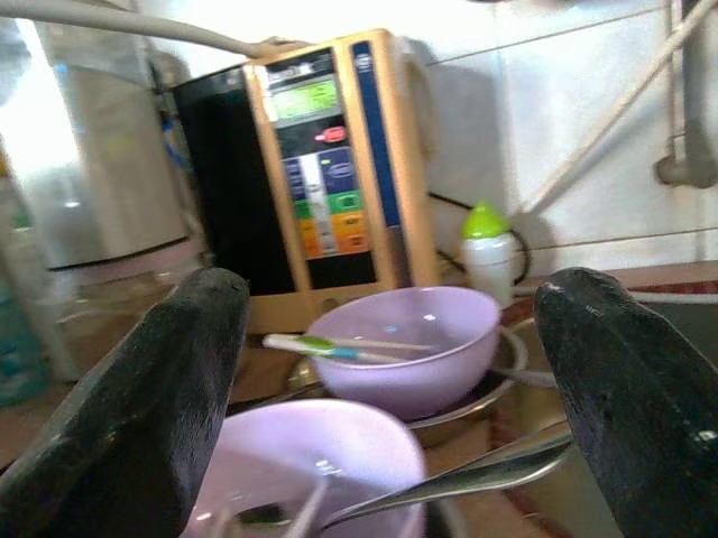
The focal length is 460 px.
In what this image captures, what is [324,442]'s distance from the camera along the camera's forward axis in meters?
0.240

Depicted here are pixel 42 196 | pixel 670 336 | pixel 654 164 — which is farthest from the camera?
pixel 654 164

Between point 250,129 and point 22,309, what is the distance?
1.104 feet

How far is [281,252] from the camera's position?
44.8 cm

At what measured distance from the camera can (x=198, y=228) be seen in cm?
46.0

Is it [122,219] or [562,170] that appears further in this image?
[562,170]

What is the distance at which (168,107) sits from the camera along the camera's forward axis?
42.5 cm

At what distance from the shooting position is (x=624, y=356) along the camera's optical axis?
2.69 inches

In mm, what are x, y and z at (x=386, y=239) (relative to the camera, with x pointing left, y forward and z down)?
(-22, 418, -25)

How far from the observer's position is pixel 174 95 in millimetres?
443

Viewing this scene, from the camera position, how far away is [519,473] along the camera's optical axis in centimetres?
13.9

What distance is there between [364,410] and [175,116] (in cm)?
35.9

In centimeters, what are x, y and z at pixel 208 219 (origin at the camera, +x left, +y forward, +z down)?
(15.9, 46.5, -4.9)

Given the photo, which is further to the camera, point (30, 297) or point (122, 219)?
point (30, 297)

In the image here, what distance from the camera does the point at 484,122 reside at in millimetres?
526

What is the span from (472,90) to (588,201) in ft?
0.607

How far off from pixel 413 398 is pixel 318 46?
30.1cm
